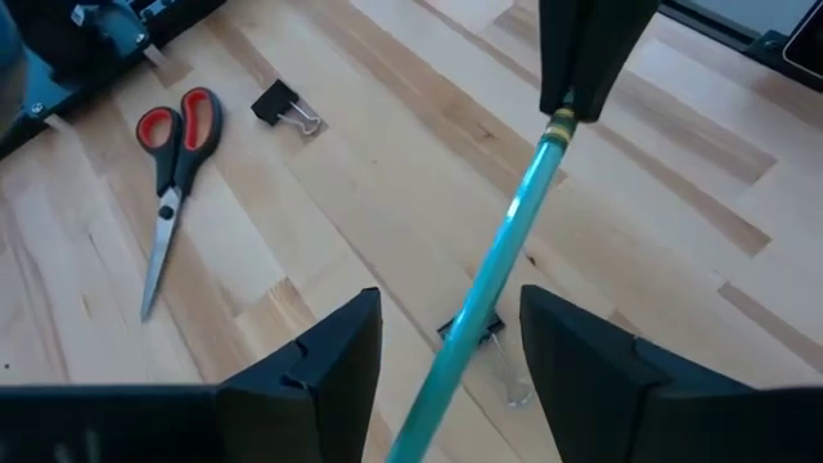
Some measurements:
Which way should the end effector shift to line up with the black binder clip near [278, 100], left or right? left
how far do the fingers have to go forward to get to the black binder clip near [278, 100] around 9.8 in
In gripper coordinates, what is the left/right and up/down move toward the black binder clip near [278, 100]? left 4.7 in, then up 1.7 in
